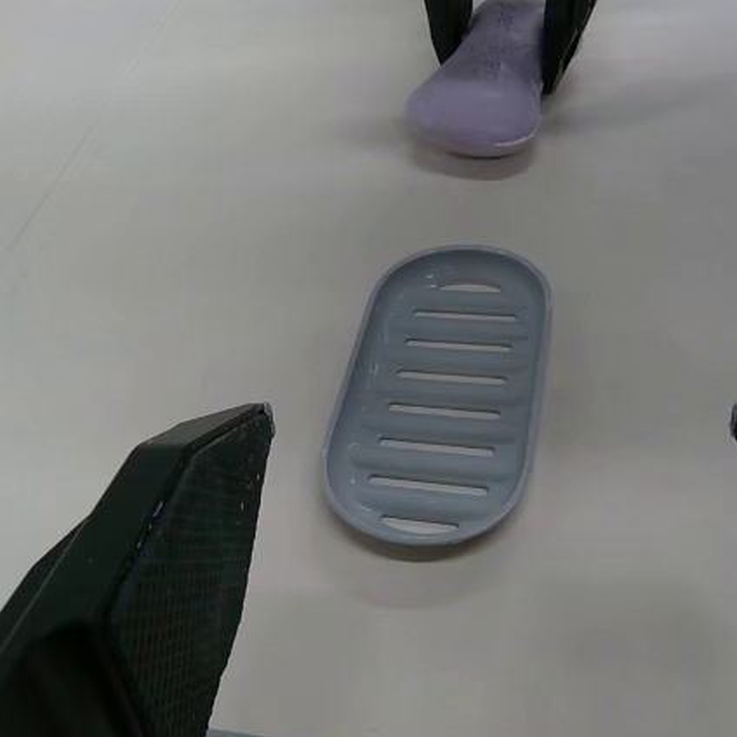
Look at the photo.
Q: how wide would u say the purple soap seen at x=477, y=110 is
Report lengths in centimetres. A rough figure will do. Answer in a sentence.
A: To fit around the purple soap seen at x=477, y=110, the fingers should spread 4 cm.
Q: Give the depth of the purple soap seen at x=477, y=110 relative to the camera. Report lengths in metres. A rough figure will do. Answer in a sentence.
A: Along the camera's viewing axis, the purple soap seen at x=477, y=110 is 0.26 m out.
